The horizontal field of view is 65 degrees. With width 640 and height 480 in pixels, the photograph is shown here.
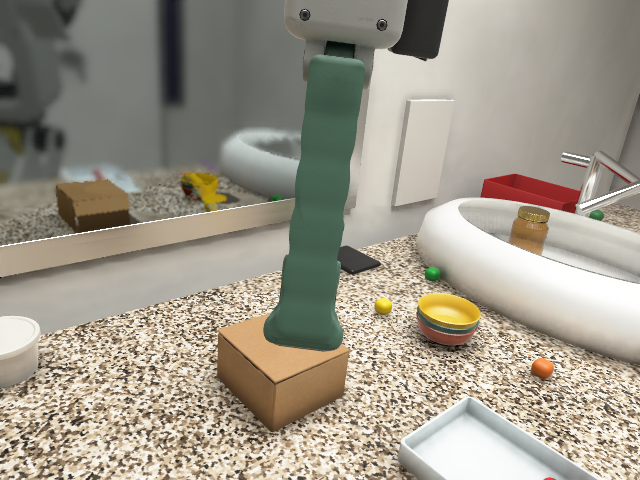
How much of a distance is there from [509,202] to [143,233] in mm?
837

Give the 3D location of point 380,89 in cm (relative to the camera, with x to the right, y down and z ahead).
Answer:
(13.9, -34.5, 115.5)

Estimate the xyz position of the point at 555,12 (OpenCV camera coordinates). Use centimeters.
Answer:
(71.7, -69.3, 153.5)

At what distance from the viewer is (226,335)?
2.130 feet

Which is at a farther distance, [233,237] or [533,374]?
[233,237]

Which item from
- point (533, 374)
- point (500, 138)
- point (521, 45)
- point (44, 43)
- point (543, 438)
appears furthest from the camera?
point (500, 138)

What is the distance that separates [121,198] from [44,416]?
36.2 centimetres

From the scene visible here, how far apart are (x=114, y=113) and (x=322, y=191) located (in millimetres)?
671

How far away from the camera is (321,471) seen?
55.5cm

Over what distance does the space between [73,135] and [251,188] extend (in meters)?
0.341

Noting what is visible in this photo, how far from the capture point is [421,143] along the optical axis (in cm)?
129.8

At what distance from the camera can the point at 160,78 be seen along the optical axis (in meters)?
0.803

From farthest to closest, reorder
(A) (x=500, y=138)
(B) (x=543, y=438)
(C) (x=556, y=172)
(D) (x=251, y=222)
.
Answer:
1. (C) (x=556, y=172)
2. (A) (x=500, y=138)
3. (D) (x=251, y=222)
4. (B) (x=543, y=438)

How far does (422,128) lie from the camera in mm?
1280

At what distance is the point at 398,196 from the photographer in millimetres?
1310

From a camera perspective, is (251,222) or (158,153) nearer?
(158,153)

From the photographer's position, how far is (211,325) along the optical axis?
0.807m

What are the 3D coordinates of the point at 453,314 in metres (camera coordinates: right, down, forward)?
(0.225, 0.126, 0.851)

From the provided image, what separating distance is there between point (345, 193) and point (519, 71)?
151.3 centimetres

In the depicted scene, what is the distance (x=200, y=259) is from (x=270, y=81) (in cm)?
36.6

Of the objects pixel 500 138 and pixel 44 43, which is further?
pixel 500 138

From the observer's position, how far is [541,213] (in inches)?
43.24

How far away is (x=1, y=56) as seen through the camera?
0.657 metres
